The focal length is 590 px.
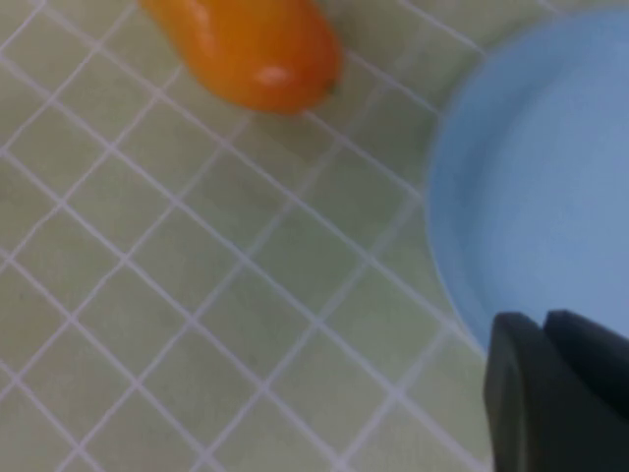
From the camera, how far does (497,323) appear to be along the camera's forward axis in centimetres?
11.6

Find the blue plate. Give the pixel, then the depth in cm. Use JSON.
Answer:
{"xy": [541, 197], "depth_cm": 28.9}

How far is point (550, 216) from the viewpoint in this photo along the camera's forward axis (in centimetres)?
28.6

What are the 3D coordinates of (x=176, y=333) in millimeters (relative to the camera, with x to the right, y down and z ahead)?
(-68, 43, 299)

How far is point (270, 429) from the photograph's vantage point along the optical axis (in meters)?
0.281

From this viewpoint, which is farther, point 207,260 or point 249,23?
point 207,260

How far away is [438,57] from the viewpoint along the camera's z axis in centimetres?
31.9

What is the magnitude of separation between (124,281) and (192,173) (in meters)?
0.067

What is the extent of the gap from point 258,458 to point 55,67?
0.250 metres

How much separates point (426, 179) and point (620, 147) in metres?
0.093

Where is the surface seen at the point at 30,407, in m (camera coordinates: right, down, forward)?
(-0.140, 0.079, 0.299)

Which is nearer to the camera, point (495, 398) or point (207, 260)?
point (495, 398)

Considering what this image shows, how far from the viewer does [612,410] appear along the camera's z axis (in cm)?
8.3

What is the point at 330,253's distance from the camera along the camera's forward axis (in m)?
0.300

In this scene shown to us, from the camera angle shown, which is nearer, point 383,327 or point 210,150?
point 383,327

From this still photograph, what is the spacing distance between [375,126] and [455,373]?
0.132m

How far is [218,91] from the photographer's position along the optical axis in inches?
11.50

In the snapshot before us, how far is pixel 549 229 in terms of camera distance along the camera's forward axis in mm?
285
